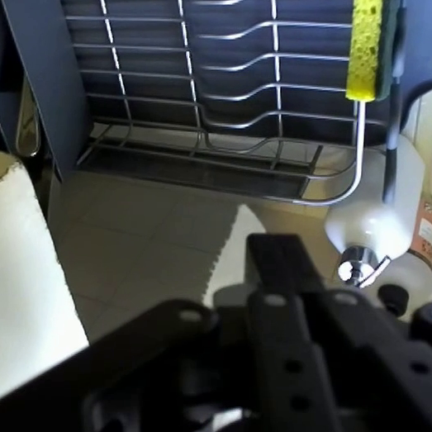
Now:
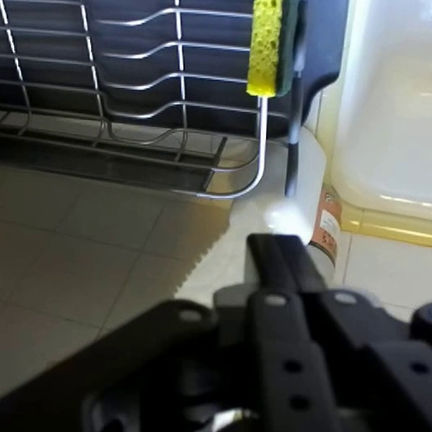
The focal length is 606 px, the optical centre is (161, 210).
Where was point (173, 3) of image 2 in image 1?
[271, 17]
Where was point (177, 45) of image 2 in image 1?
[274, 56]
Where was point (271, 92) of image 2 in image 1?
[370, 97]
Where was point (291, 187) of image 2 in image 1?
[388, 193]
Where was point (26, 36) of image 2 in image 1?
[129, 53]
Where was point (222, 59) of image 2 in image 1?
[318, 68]
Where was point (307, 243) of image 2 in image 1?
[403, 251]
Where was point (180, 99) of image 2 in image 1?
[276, 109]
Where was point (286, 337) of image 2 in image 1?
on the gripper
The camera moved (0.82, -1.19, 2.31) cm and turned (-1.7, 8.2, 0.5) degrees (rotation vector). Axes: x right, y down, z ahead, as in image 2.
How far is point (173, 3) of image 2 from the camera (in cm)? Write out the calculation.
Same point in image 1: (271, 17)
Lens distortion: small
Corrected for the turn = (271, 17) rotated by (1.7, -8.2, -0.5) degrees = (182, 0)
Disparity in x = 182 − 173 = 9 px, too small to triangulate
Estimated depth ≈ 51.0 cm
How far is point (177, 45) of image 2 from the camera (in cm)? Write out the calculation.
Same point in image 1: (274, 56)
Lens distortion: small
Corrected for the turn = (274, 56) rotated by (1.7, -8.2, -0.5) degrees = (185, 39)
Disparity in x = 185 − 177 = 8 px, too small to triangulate
Estimated depth ≈ 53.2 cm
